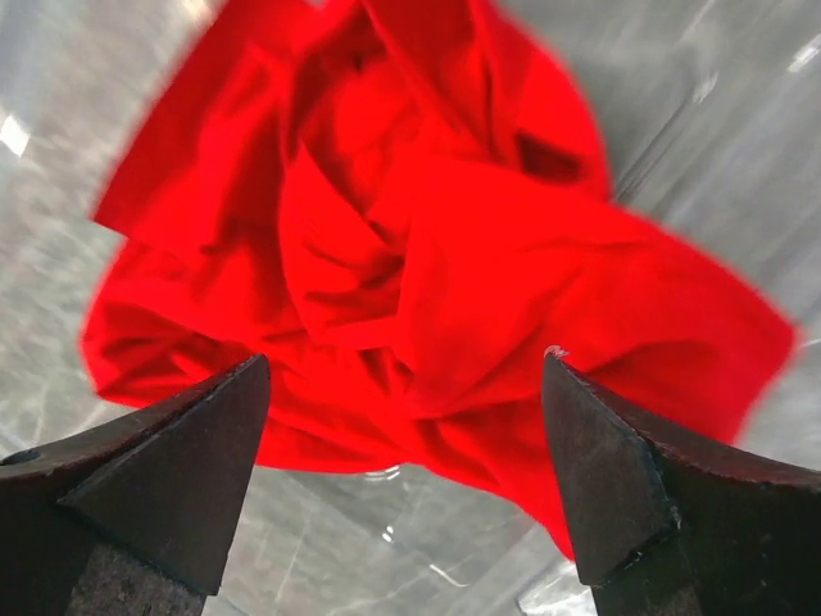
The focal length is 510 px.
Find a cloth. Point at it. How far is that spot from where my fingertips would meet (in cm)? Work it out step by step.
Where the fingertips would meet: pixel (402, 368), depth ≈ 14.9 cm
Cloth: pixel (357, 195), depth ≈ 22.0 cm
Forward = object depth - fingertip depth = 22.0 - 14.9 = 7.1 cm
Right of the fingertips ≈ -2.2 cm
Down from the fingertips ≈ -6.6 cm
Total distance = sqrt(forward^2 + right^2 + down^2) = sqrt(7.1^2 + (-2.2)^2 + (-6.6)^2) = 9.9 cm
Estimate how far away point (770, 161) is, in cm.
24.2
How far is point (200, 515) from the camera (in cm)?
10.5
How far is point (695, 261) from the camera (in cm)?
17.2
